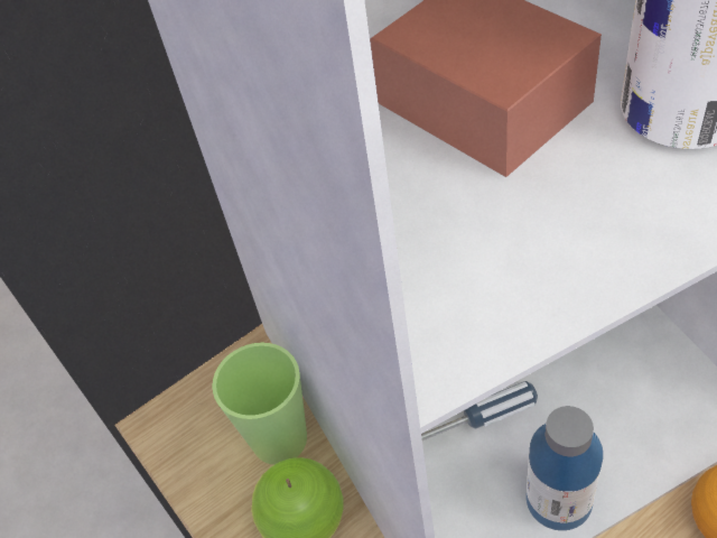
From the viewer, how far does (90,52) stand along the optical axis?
32.55 inches

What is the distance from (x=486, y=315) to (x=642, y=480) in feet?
1.024

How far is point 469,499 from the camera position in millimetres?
663

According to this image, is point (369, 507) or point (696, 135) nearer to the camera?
point (696, 135)

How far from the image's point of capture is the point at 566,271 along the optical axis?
0.430 metres

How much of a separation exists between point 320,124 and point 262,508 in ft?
1.338

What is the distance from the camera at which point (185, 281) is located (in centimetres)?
109.6

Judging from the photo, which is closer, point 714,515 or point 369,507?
point 714,515

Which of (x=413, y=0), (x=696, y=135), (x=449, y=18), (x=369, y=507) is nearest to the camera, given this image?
(x=696, y=135)

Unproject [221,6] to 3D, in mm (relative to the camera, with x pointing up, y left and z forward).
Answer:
(103, 54, 342)

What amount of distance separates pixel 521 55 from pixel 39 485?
4.850ft

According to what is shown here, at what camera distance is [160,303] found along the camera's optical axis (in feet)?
3.579

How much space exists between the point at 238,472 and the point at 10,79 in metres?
0.409

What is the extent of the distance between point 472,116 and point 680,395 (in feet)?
1.167

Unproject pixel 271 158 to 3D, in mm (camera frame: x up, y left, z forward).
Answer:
(49, 39, 389)

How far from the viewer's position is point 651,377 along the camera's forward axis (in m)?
0.709

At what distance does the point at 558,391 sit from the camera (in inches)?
27.98

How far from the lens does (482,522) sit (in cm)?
65.0

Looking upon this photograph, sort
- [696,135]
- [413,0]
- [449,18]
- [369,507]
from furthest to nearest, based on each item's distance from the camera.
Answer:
[369,507] → [413,0] → [449,18] → [696,135]

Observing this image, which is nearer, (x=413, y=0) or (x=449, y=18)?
(x=449, y=18)

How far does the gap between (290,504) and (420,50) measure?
1.078 ft

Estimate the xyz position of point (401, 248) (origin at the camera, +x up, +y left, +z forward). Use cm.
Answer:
(1.1, -2.2, 45.1)

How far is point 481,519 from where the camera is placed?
65.2 centimetres
